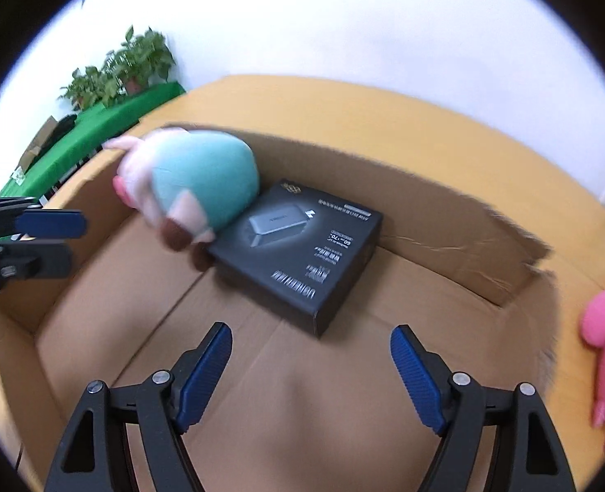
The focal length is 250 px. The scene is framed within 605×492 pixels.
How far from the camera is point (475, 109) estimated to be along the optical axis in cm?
47.8

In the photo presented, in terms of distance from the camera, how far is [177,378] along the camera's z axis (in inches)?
2.67

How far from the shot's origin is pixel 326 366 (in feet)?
0.546

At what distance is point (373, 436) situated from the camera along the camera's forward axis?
131 millimetres

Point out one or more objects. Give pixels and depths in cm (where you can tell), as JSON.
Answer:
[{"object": "cardboard box", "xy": [453, 235]}, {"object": "green-covered table", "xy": [115, 118], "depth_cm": 74.1}, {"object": "teal shirt", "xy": [190, 181], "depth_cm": 16.8}, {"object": "black charger box", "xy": [301, 252], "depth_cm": 17.3}]

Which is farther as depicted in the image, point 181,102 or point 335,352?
point 181,102

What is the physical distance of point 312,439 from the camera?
133 mm

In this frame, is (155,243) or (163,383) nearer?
(163,383)

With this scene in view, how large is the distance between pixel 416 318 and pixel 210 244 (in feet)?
0.564

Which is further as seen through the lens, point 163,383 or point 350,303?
point 350,303

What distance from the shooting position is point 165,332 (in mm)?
185

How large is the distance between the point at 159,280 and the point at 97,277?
10.1 centimetres

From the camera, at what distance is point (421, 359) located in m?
0.079

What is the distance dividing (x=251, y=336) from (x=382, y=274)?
0.395 ft

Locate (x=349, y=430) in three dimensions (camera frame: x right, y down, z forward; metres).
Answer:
(0.031, 0.123, 0.136)

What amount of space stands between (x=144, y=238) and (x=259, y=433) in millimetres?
233

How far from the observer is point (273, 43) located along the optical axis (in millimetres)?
642

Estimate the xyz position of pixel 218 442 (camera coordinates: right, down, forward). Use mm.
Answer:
(-61, 137, 132)
